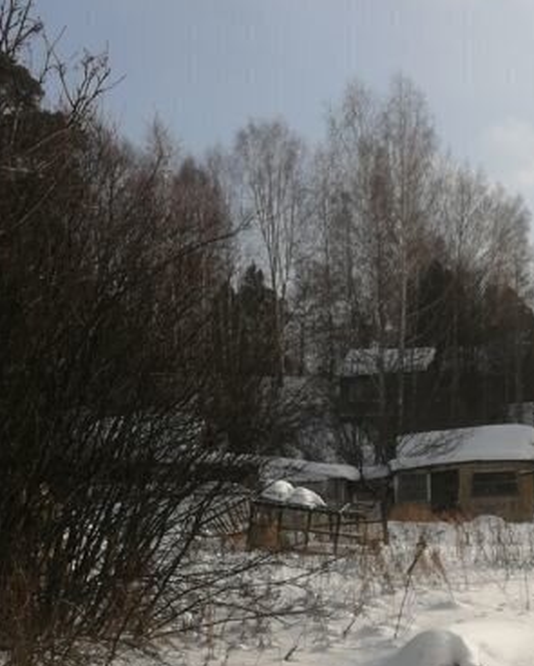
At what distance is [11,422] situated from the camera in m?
5.04

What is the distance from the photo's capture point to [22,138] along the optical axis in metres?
5.10

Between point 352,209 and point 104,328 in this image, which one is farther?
point 352,209

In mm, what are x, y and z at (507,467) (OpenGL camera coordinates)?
(5839, -3229, -24653)

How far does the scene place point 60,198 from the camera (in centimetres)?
544

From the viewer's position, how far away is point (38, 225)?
5246 mm

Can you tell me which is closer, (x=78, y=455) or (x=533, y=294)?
(x=78, y=455)

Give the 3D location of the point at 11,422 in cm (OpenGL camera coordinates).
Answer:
(-118, -43, -504)

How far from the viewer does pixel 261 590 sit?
24.5 feet

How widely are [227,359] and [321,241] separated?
2137 centimetres

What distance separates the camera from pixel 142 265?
5.60m

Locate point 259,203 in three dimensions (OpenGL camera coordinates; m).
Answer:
(-0.12, 3.26, -28.02)

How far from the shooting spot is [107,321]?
5.41 m

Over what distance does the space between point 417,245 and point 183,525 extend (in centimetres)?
1897

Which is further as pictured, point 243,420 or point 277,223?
point 277,223

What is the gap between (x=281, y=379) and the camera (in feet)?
24.9

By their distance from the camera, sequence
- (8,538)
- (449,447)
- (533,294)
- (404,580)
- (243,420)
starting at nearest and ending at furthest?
(8,538), (243,420), (404,580), (449,447), (533,294)

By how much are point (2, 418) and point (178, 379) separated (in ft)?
3.77

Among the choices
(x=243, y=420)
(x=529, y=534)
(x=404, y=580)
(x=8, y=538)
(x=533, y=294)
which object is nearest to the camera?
(x=8, y=538)

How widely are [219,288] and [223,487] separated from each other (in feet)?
4.27

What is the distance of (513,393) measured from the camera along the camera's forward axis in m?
34.9

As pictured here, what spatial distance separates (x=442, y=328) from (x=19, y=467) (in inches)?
866

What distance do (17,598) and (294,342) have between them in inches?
706
